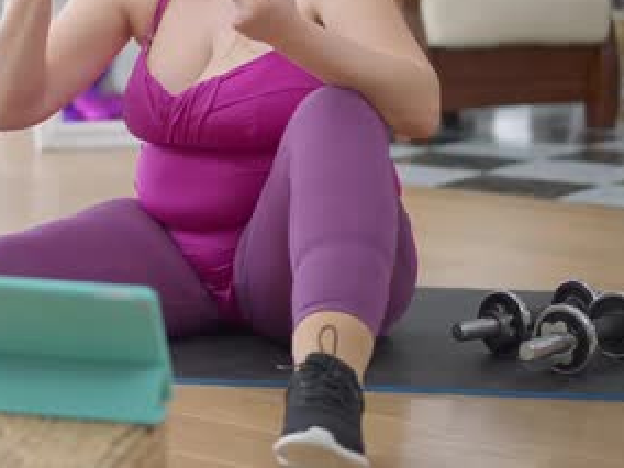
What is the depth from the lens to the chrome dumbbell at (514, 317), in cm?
232.2
